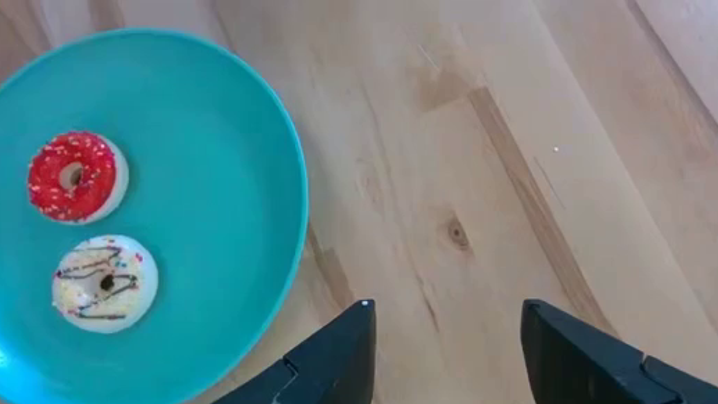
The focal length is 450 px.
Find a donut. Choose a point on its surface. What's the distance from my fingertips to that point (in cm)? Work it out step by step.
Where the fingertips would meet: pixel (457, 327), depth ~ 10.9 cm
Donut: pixel (104, 286), depth ~ 21.9 cm
Ahead = object depth - fingertip depth = 21.9 - 10.9 = 11.0 cm
Right of the fingertips ~ -16.1 cm
Down from the fingertips ~ -0.1 cm
Straight-line distance = sqrt(ahead**2 + right**2 + down**2) = sqrt(11.0**2 + (-16.1)**2 + (-0.1)**2) = 19.5 cm
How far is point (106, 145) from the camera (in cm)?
23.1
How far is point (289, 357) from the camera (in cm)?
7.5
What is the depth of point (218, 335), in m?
0.223
